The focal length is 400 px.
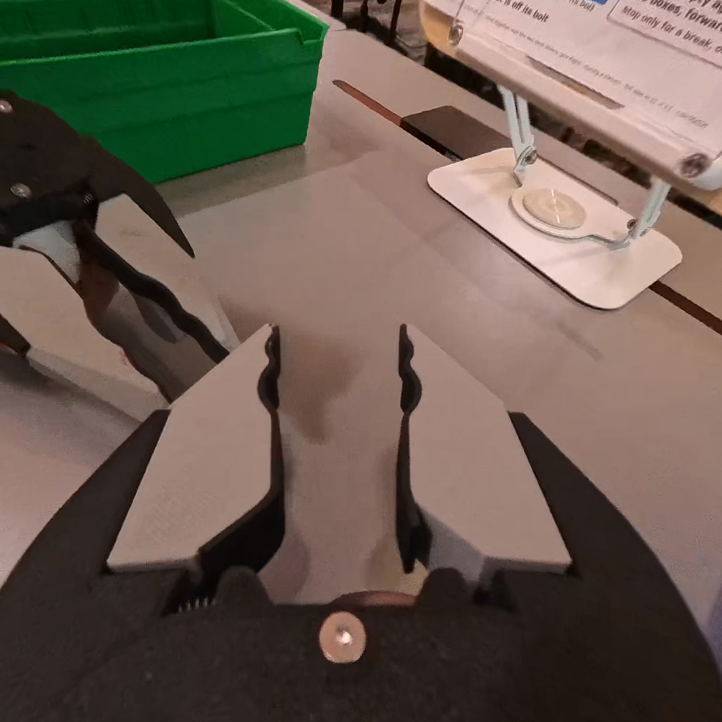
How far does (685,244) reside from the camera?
42.6 cm

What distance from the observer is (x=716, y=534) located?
0.238 meters

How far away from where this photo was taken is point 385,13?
308.8 centimetres

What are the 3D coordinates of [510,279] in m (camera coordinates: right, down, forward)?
(0.125, -0.069, 0.346)

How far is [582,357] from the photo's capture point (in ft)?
1.003

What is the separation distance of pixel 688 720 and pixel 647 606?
0.043 feet

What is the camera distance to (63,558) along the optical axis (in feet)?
0.194

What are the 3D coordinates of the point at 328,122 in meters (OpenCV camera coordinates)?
(-0.041, -0.277, 0.462)

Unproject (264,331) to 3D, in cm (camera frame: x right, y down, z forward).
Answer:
(-3.2, -0.9, 12.6)

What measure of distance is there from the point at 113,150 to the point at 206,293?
216 millimetres

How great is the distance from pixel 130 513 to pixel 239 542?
0.066 feet

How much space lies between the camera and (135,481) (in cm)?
7.2

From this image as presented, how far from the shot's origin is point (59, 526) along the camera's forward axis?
0.208ft

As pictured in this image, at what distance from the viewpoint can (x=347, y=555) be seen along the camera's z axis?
195mm

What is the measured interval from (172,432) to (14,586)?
35 millimetres

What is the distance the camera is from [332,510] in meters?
0.206

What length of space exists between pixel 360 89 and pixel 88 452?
0.546 metres

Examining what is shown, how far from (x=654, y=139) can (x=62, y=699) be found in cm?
32.1
